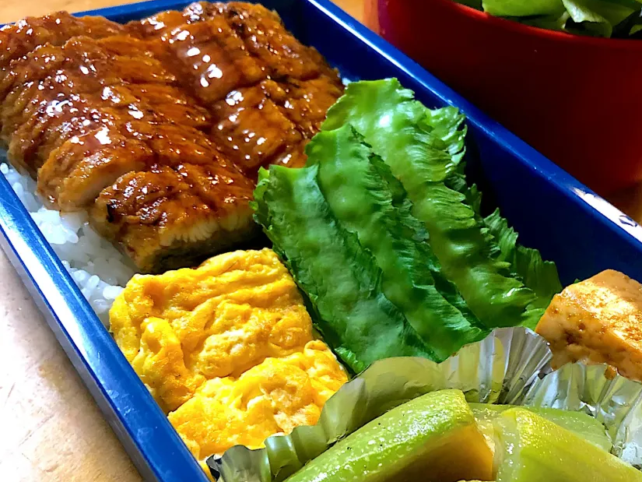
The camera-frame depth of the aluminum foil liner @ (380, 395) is two hundred nine millimetres.
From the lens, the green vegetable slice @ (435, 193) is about two hundred fifty millimetres away.
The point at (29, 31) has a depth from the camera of two hundred sixty-six millimetres.
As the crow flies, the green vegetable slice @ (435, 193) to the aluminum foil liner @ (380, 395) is sixty-two millimetres.
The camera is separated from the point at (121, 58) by two hundred sixty-nine millimetres.
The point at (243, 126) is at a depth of two hundred sixty-seven millimetres.
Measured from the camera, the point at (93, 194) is two hundred forty-five millimetres away.
